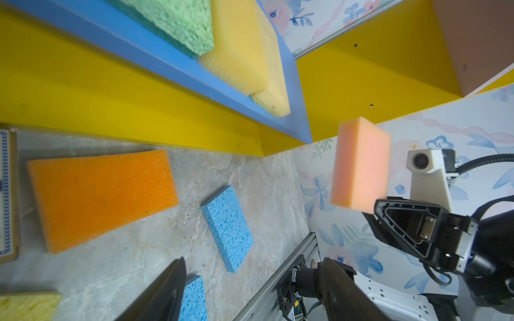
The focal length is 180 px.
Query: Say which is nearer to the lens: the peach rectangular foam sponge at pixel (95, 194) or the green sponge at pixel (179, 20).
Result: the green sponge
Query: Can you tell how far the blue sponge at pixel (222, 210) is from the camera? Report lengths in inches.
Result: 12.0 in
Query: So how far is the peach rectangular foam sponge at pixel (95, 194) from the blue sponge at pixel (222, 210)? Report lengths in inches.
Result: 6.9 in
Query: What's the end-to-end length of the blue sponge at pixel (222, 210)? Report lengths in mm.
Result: 124 mm
